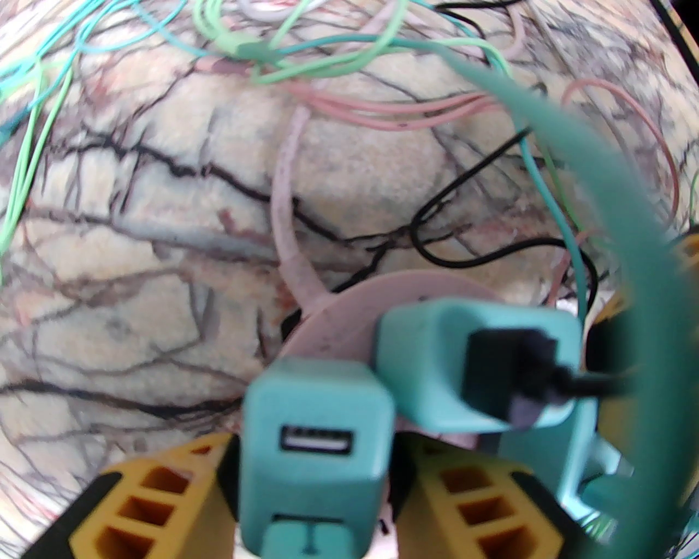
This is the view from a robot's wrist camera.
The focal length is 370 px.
gripper-frame in-plane TCP move to the round pink socket seen at (350, 311) = Right 1.6 cm, up 2.4 cm.
the round pink socket seen at (350, 311) along-axis offset from fingertips = 2.6 cm.
